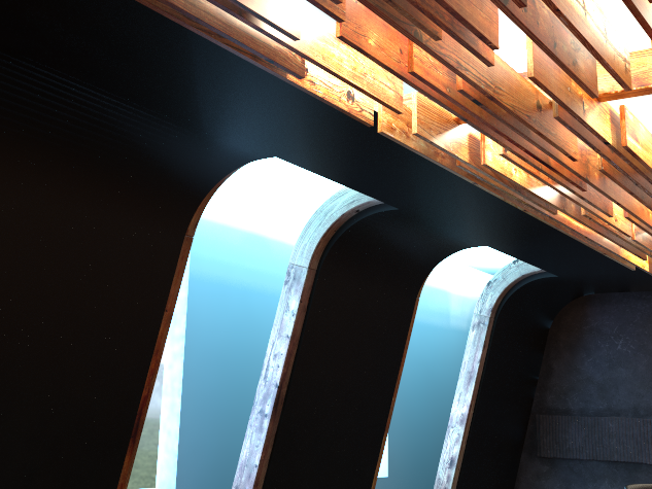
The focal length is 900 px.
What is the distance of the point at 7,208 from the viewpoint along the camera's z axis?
4280 millimetres

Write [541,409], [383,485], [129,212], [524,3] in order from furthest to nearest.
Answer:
[541,409], [383,485], [129,212], [524,3]

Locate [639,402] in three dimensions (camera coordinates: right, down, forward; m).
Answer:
(3.28, 1.64, 9.98)

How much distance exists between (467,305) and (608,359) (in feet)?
6.71

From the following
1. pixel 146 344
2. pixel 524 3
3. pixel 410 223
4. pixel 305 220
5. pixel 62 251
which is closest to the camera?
pixel 524 3

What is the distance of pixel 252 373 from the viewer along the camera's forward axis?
781 centimetres

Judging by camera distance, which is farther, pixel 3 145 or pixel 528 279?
pixel 528 279

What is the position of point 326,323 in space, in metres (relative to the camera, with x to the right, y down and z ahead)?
(0.00, 0.58, 6.77)

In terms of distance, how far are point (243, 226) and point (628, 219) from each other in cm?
327

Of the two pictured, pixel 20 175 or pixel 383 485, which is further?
pixel 383 485

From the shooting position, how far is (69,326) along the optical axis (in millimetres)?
4749

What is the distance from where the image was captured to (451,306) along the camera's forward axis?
447 inches

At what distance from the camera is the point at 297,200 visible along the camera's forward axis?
8.43 m

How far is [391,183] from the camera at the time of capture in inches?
221

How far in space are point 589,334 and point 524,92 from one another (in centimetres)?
688

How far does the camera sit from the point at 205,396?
23.8 ft

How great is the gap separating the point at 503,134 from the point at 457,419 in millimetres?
5587

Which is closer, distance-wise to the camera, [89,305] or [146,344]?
[89,305]

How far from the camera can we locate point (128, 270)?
5015mm

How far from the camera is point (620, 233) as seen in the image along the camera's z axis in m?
6.47

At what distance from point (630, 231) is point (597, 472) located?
450 cm

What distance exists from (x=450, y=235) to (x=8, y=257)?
3.78m

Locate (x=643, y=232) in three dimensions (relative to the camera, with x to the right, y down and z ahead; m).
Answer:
(2.29, -0.10, 6.73)
